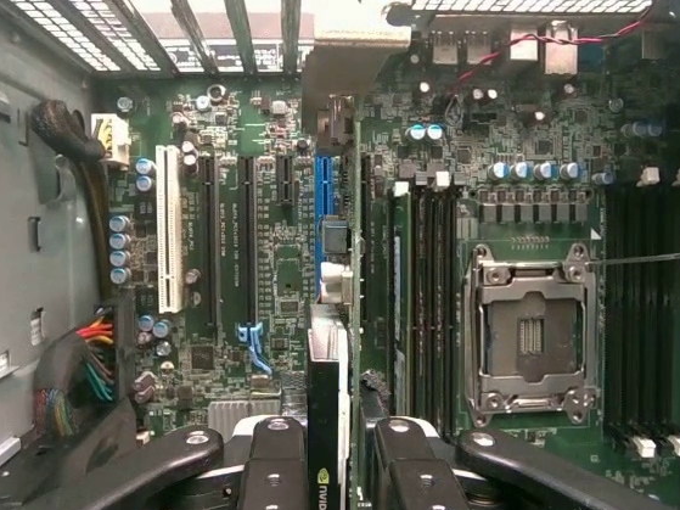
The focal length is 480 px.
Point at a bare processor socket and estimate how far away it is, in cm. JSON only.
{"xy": [528, 336], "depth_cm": 26.6}
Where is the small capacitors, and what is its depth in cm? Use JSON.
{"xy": [124, 258], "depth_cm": 25.0}
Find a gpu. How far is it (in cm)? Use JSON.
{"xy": [327, 477], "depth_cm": 11.5}
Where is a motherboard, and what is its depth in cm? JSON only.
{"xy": [286, 258], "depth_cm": 26.1}
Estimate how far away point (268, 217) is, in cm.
26.0
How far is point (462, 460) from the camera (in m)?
0.096
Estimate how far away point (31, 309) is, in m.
0.194
